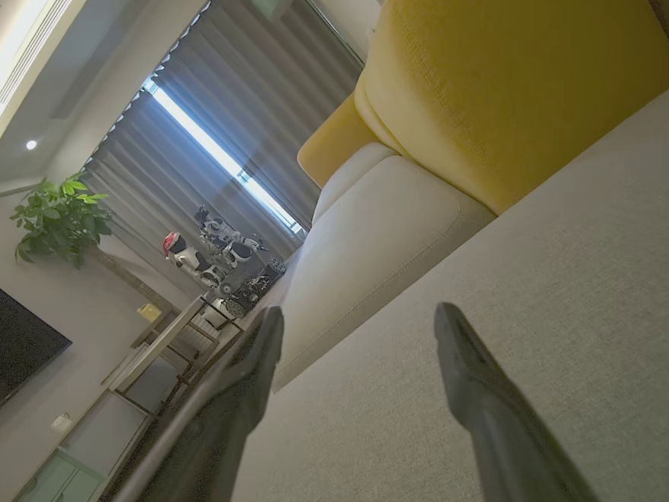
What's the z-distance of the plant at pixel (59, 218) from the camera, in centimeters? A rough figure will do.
It's 330cm away.
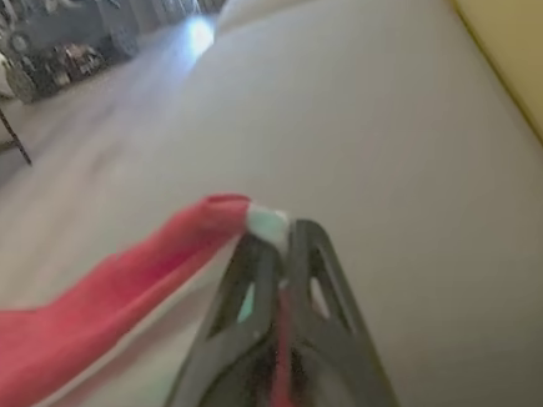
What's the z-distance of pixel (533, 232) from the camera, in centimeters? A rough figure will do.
It's 51cm away.
